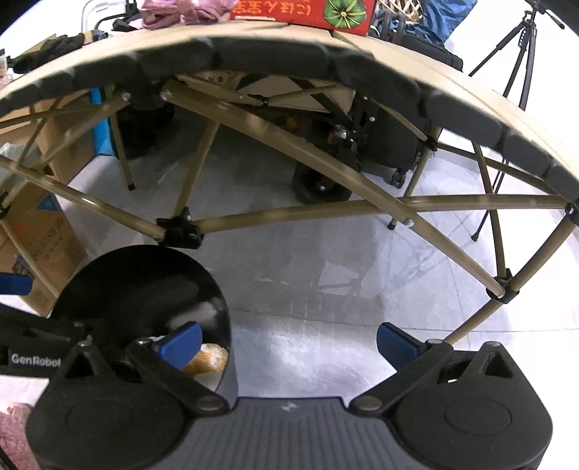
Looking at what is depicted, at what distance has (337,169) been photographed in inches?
6.78

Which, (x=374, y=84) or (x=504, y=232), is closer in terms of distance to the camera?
(x=374, y=84)

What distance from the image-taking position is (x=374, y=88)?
6.2cm

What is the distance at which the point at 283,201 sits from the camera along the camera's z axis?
0.783m

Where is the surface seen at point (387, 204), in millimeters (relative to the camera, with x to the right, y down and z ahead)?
(72, -43, 190)

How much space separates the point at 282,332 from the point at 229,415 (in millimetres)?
498

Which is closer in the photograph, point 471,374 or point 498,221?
point 471,374

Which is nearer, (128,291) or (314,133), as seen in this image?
(128,291)

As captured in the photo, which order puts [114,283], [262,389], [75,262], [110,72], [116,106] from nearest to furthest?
[110,72]
[116,106]
[114,283]
[262,389]
[75,262]

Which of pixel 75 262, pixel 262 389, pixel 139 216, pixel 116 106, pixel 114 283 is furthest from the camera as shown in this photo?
pixel 139 216

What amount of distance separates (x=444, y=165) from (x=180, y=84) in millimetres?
1366

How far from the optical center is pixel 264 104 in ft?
1.710

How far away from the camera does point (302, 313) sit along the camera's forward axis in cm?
56.8

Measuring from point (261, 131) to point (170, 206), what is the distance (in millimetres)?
655

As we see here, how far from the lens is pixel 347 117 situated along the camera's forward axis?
1.969 feet

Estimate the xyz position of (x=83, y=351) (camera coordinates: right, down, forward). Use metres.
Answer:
(-0.071, 0.031, 0.068)

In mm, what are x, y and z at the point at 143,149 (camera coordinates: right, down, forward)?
(-578, -441, 877)

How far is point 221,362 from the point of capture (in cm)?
39.0

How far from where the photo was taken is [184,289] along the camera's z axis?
0.333 m

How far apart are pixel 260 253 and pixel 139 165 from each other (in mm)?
605

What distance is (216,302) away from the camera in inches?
11.11

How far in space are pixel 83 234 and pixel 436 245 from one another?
0.843 m

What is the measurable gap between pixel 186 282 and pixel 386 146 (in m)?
0.745
